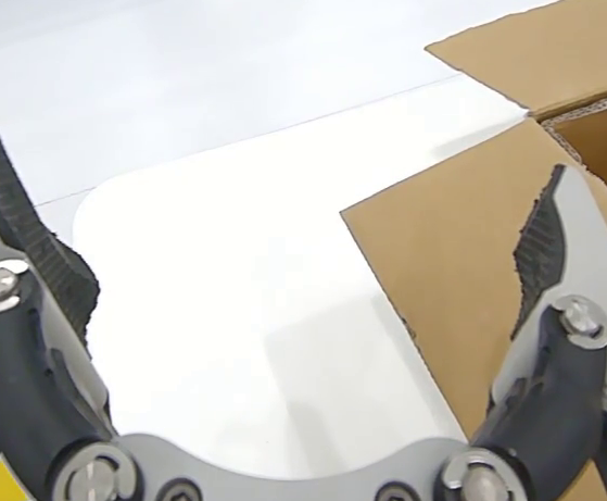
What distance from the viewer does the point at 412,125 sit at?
503 mm

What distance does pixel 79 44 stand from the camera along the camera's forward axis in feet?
5.527

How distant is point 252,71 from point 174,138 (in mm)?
339

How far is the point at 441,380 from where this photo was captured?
232 millimetres

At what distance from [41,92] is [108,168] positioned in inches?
18.05

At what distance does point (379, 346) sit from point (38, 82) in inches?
64.20

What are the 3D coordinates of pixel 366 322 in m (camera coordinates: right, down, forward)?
(0.046, 0.052, 0.405)

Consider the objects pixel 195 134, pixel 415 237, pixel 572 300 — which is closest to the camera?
pixel 572 300

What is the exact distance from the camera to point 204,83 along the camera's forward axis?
5.006 feet

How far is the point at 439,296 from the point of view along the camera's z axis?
248 millimetres

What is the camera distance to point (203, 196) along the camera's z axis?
47.5 centimetres

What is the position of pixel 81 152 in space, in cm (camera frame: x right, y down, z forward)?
(-62.4, -26.7, 141.3)

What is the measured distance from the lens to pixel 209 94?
1498mm

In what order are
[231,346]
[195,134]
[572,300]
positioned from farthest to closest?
1. [195,134]
2. [231,346]
3. [572,300]

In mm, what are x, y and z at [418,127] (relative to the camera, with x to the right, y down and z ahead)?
(113, -118, 501)

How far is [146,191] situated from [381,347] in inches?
9.89

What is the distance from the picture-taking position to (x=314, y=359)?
39.3 centimetres

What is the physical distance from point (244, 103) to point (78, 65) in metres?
0.627

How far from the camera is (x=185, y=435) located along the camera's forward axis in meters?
0.371

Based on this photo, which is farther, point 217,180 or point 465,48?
point 217,180

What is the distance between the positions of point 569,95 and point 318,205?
0.747ft

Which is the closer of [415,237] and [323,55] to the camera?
[415,237]

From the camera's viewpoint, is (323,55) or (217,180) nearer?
(217,180)
